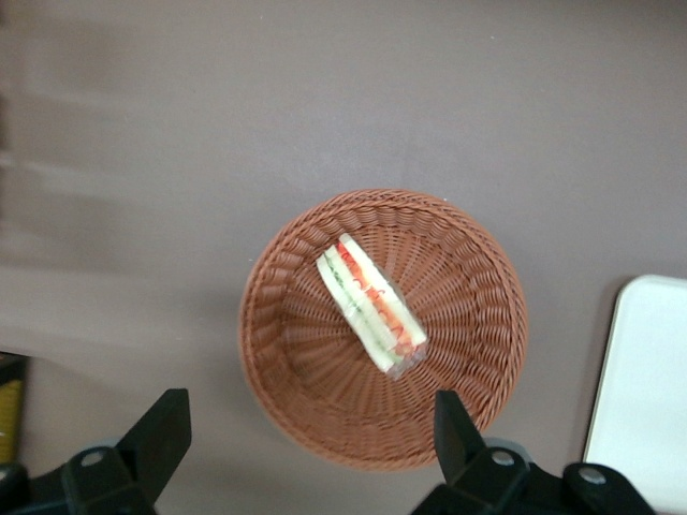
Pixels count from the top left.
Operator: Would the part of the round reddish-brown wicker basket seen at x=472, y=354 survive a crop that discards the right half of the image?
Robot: no
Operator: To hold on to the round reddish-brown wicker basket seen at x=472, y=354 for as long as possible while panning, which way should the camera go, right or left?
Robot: right
